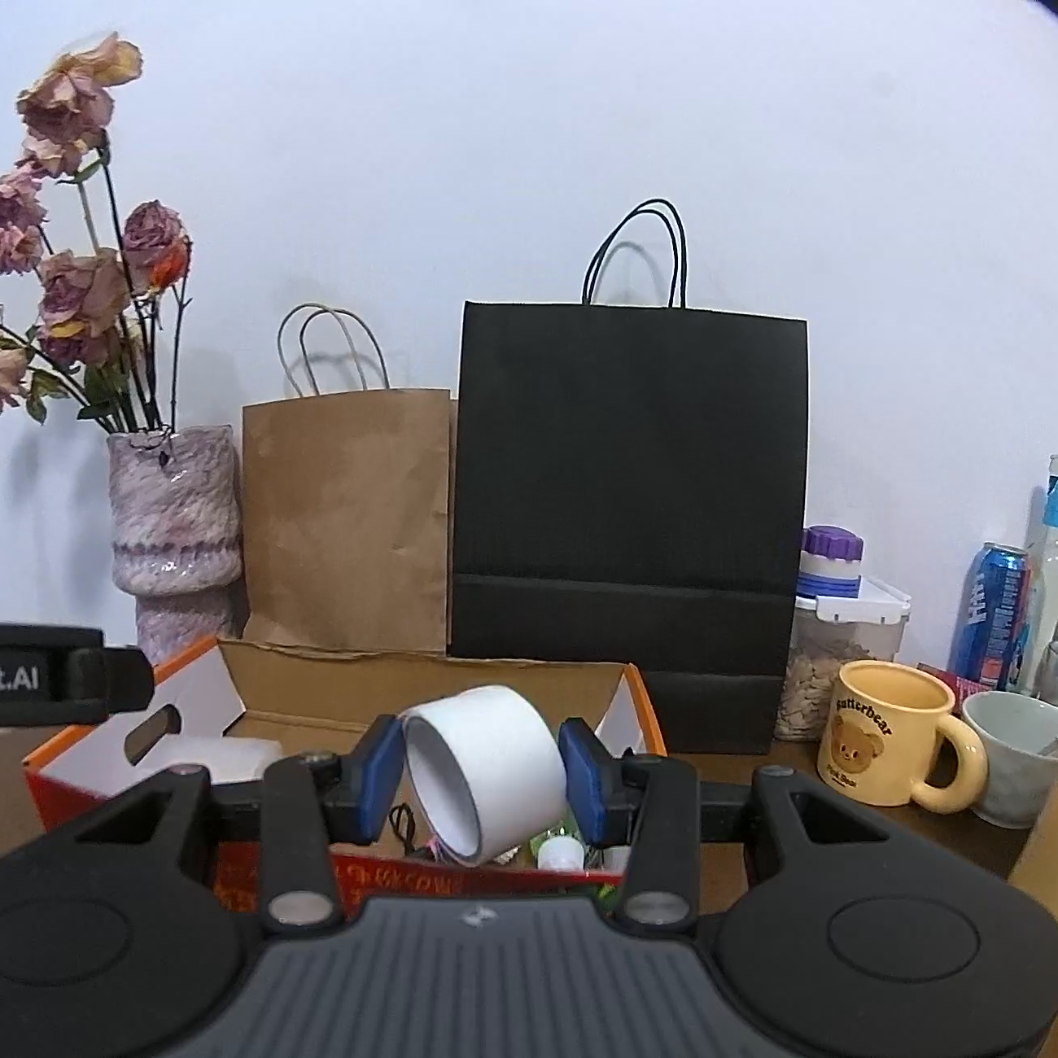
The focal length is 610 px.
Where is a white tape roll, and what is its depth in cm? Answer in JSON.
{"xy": [489, 774], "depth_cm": 12.6}
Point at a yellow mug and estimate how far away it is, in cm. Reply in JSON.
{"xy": [888, 733], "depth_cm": 32.6}
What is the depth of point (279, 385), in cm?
54.7
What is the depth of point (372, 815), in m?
0.094
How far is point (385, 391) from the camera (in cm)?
47.7
